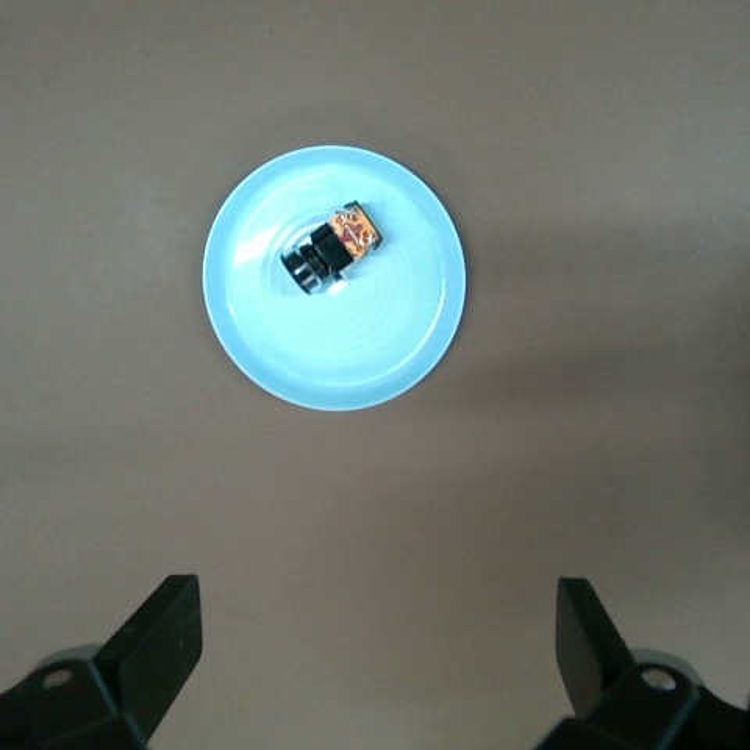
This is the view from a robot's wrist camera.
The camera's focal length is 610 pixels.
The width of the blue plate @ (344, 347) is 184mm.
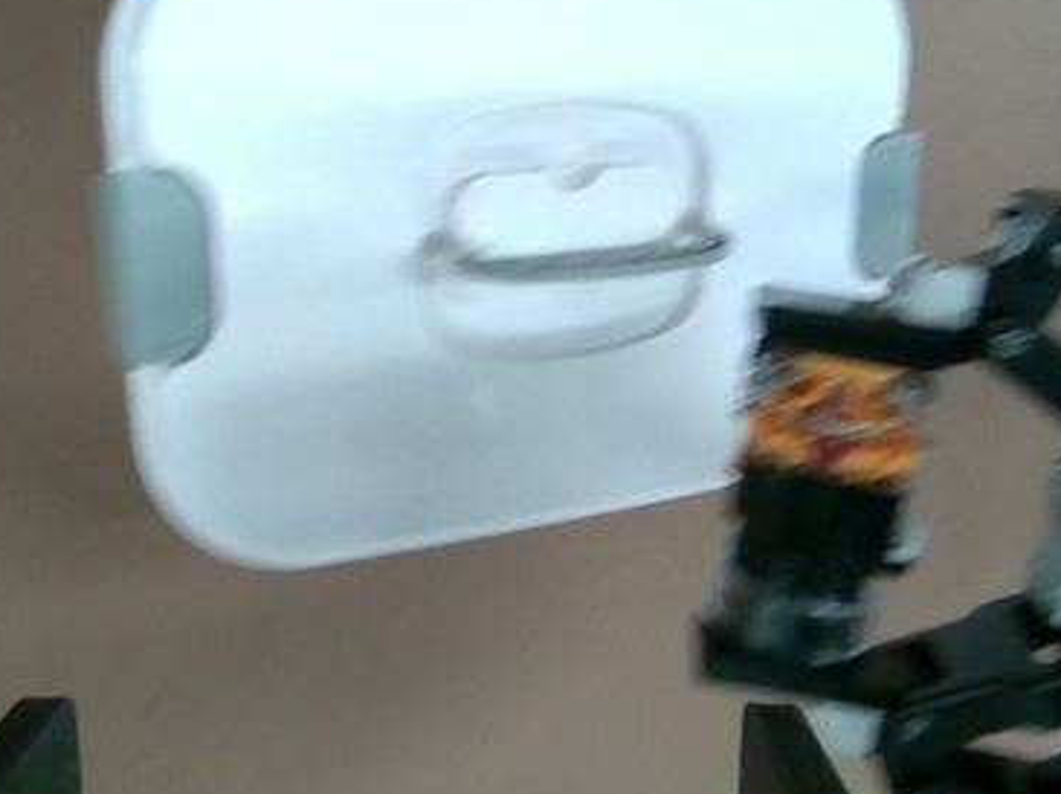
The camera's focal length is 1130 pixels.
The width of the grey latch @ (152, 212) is 35mm.
